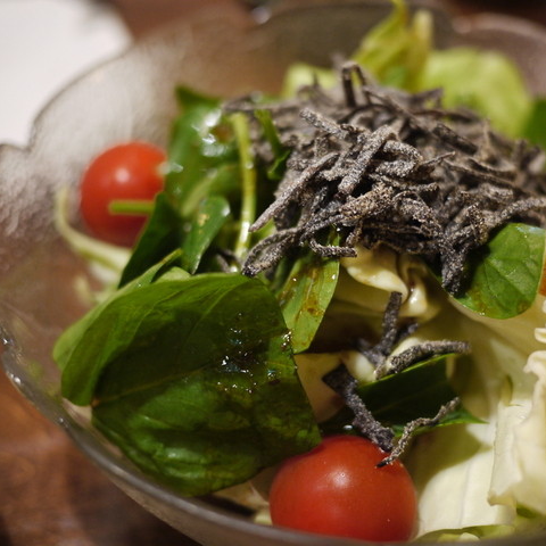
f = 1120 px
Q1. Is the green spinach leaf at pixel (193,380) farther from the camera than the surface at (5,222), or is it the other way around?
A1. The surface at (5,222) lies farther out.

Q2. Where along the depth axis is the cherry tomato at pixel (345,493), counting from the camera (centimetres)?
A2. About 19.9 centimetres.

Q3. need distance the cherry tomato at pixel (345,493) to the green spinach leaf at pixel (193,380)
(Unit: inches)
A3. ~1.3 inches

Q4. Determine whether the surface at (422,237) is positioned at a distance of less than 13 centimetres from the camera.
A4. nope

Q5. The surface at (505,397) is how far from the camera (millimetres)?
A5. It's about 218 millimetres away.

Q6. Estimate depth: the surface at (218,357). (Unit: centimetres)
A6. Approximately 20.3 centimetres.

